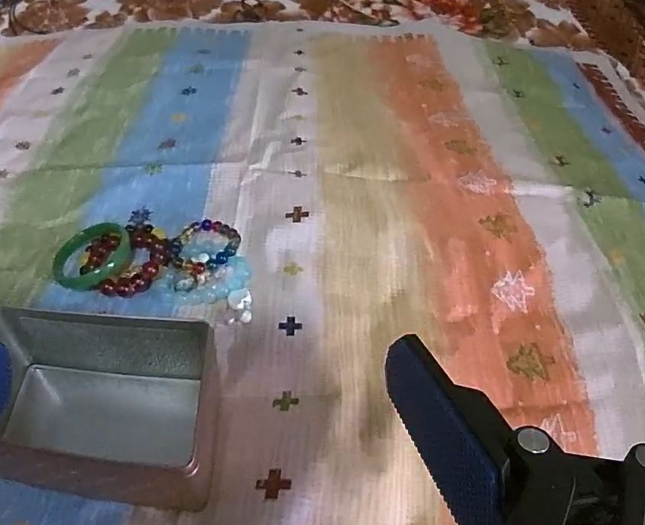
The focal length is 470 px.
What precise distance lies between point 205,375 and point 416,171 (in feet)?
1.031

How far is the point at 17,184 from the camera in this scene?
41.7cm

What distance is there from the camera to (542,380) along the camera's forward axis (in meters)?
0.321

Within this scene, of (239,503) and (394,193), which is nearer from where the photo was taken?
(239,503)

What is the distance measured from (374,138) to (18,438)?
0.440 meters

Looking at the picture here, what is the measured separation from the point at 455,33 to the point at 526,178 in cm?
38.5

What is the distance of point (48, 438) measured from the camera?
9.87 inches

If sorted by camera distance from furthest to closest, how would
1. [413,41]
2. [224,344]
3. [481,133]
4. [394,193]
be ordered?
[413,41] > [481,133] > [394,193] > [224,344]

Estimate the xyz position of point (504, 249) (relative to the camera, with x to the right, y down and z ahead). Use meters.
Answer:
(0.166, -0.008, 0.406)

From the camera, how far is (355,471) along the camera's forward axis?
261mm

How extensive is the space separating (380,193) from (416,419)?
34.7cm

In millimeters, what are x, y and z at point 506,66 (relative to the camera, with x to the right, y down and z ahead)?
(313, -297, 674)

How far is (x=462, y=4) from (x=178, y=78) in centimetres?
57.7

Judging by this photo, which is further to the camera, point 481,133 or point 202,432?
point 481,133

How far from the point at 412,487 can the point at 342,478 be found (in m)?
0.045

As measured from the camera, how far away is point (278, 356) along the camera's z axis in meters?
0.316

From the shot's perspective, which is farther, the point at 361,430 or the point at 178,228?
the point at 178,228

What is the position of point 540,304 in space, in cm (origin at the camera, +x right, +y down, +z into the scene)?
(18.8, 3.9, 37.1)

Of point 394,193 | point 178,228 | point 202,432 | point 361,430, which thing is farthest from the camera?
point 394,193

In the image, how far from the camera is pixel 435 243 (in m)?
0.403

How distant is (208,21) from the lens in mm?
730

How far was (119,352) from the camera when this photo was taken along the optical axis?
0.274m

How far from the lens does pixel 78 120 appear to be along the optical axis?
0.500 metres
